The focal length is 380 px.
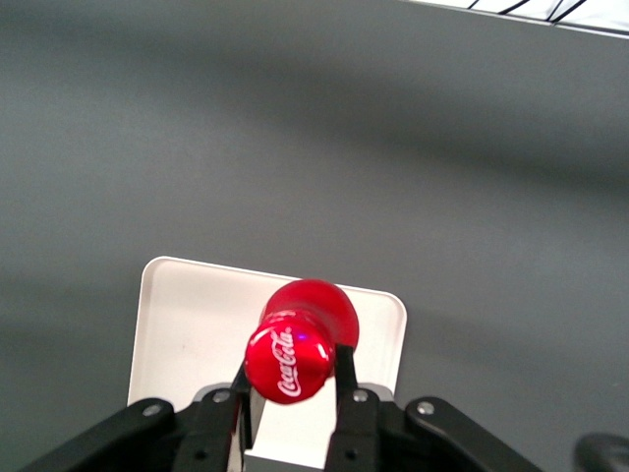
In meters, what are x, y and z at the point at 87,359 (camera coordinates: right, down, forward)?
(-0.347, 0.184, 0.563)

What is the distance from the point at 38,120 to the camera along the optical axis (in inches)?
21.55

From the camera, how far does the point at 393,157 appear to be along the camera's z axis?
52.1cm

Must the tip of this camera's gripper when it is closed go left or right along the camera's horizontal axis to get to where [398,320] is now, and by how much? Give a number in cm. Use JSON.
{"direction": "right", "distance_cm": 12.1}

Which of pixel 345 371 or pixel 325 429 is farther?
pixel 325 429

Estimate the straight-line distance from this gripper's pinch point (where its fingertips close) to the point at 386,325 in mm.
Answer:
398

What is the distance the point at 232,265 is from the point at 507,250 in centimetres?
38.4

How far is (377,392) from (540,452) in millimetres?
567

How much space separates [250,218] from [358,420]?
1.507 feet

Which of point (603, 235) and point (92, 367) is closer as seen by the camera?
point (603, 235)

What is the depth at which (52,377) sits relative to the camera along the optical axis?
56.8 centimetres

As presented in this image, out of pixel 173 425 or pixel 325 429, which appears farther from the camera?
pixel 325 429

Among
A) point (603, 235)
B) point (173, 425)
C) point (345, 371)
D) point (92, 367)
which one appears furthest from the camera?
point (92, 367)

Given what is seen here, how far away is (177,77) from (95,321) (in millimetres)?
376

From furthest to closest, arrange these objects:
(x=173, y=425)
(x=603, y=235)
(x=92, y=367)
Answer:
(x=92, y=367) → (x=603, y=235) → (x=173, y=425)

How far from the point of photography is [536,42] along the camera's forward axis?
1.646 feet

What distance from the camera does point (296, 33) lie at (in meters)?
0.520

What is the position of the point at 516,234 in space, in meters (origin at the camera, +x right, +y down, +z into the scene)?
(0.271, -0.003, 0.516)

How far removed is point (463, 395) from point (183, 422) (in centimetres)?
52.4

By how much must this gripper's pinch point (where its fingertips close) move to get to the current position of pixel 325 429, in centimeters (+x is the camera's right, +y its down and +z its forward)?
(2.0, 22.5, 38.9)

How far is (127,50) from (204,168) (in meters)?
0.202

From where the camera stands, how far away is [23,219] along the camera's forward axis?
21.93 inches

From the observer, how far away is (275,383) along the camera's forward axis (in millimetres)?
115

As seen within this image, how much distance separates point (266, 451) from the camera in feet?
1.808

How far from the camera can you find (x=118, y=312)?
556 millimetres

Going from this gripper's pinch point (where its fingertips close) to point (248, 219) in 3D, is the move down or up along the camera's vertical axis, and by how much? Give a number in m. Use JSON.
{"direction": "up", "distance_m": 0.077}

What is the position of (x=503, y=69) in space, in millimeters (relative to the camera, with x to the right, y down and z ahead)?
(249, -226, 506)
